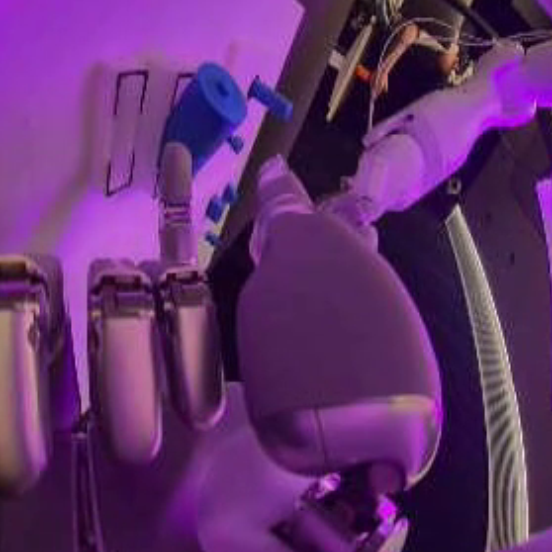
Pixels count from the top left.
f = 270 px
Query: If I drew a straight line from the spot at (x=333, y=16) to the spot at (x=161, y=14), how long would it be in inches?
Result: 18.5 in
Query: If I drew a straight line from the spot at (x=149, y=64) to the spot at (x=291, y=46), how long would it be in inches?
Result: 10.1 in
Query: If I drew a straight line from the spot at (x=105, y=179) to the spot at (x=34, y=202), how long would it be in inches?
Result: 1.5 in
